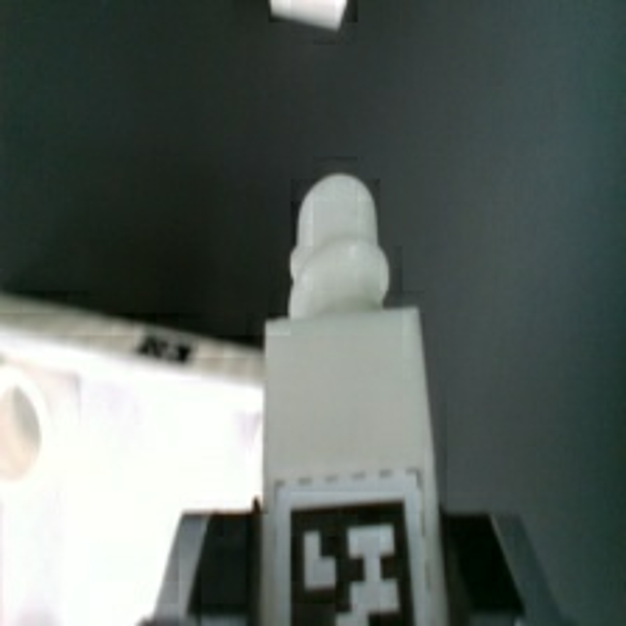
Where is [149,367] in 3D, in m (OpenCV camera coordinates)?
(-0.068, 0.013, 0.178)

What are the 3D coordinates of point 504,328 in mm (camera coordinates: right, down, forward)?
(91, 6, 215)

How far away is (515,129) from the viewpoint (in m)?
0.205

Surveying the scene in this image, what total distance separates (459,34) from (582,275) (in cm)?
8.9

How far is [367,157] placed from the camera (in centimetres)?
20.3

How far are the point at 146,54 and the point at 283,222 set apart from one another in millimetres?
72

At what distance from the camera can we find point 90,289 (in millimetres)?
202

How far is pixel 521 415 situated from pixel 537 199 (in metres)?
0.060

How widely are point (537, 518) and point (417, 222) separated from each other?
10.8 cm

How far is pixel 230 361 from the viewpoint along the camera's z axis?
7.67 inches

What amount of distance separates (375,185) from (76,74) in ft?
0.440

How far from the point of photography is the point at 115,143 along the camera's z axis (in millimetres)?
196

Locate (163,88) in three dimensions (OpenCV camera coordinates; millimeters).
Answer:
(-68, -54, 194)

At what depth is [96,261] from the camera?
20.0cm

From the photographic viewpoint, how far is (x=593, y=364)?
220 millimetres

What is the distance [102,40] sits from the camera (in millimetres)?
191

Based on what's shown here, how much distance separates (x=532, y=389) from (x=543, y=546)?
4.9cm

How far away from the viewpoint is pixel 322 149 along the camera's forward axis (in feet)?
0.661
